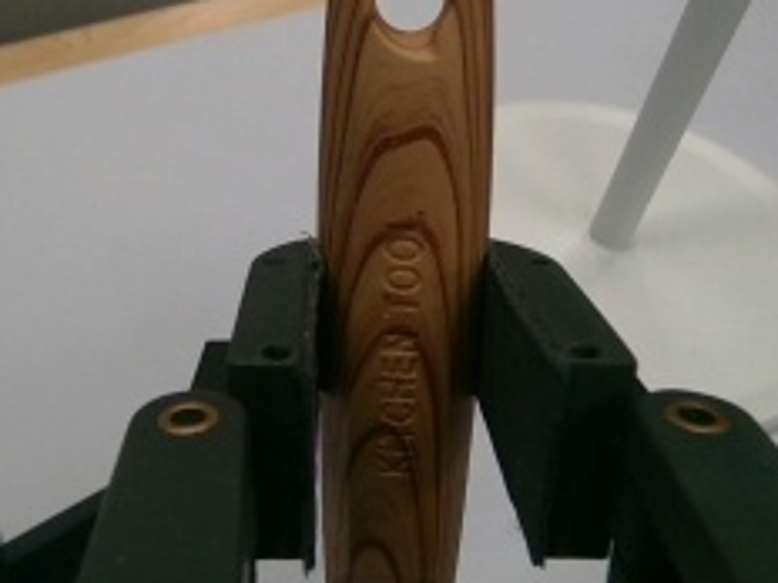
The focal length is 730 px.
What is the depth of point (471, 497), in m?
0.261
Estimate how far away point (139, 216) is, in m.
0.349
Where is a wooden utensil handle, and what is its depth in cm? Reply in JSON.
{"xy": [407, 108], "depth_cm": 9.1}
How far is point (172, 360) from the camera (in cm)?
29.3
